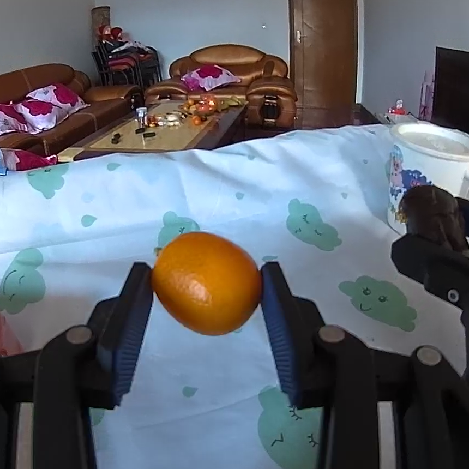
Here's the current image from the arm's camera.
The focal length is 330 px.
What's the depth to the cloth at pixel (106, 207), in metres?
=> 0.294 metres
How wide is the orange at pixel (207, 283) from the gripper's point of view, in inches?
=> 1.5 inches
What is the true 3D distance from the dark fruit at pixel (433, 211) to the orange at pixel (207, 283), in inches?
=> 3.9 inches
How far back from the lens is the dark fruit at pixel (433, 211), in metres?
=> 0.117 metres
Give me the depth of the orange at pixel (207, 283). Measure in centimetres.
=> 10.3 centimetres
